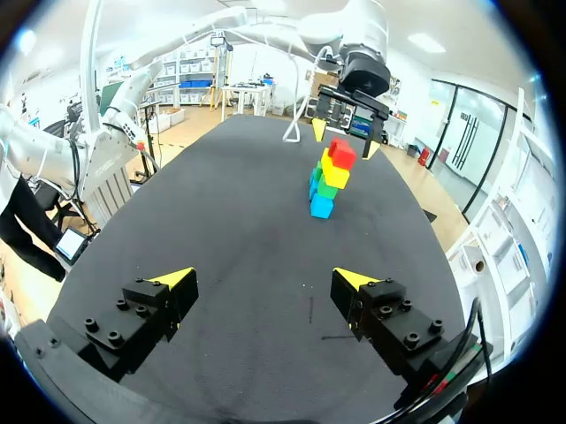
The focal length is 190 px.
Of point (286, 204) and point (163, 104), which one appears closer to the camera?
point (286, 204)

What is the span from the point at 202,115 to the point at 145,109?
8.776 ft

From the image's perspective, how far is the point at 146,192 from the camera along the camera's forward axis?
30.3 cm

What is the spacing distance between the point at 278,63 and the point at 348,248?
14.596ft

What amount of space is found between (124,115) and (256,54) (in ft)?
13.72

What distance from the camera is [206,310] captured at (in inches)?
6.81

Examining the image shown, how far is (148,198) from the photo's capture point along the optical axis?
292mm

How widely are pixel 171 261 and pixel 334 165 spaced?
274 millimetres

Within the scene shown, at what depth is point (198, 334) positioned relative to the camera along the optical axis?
150 millimetres

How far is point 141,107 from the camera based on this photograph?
3.350ft

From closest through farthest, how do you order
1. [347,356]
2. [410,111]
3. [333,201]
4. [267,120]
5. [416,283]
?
1. [347,356]
2. [416,283]
3. [333,201]
4. [267,120]
5. [410,111]

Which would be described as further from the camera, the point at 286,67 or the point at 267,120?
the point at 286,67

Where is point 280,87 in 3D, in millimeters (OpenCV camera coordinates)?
(214, -2708, 3661)

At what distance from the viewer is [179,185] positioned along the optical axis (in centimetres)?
33.1

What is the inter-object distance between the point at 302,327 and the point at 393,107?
5141 mm

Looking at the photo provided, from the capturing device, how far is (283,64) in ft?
10.82

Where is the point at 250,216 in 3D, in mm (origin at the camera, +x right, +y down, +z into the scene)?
(-33, 17, 294)

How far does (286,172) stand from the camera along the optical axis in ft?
1.35

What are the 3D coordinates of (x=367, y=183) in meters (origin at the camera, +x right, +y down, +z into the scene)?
(0.247, -0.059, 0.435)

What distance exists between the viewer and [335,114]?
2.41 metres

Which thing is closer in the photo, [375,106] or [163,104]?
[375,106]

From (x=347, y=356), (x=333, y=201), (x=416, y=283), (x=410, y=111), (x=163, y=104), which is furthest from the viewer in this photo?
(x=163, y=104)

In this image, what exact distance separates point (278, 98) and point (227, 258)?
4432 millimetres
